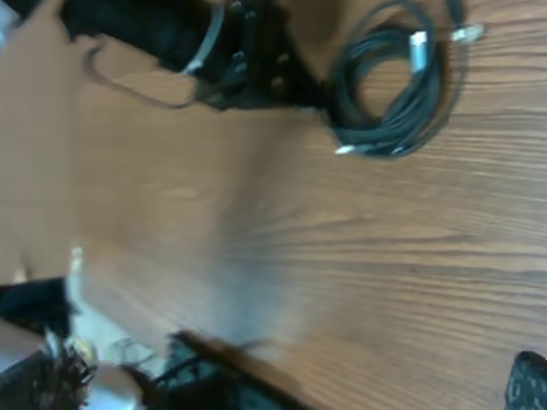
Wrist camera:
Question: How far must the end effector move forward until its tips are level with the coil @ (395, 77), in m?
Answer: 0.340m.

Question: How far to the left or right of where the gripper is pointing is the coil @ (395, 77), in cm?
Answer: 7.7cm right, roughly.

